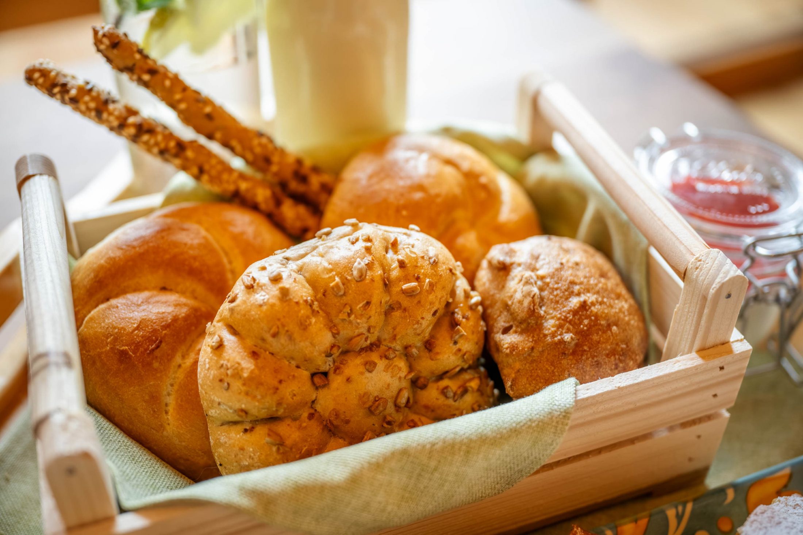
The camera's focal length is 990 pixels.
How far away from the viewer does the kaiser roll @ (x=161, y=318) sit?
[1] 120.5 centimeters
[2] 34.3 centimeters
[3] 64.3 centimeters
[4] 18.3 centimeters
2
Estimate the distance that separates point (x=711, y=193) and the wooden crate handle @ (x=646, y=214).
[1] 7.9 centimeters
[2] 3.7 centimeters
1
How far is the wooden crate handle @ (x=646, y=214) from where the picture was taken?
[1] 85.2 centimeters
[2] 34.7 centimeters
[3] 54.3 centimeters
2
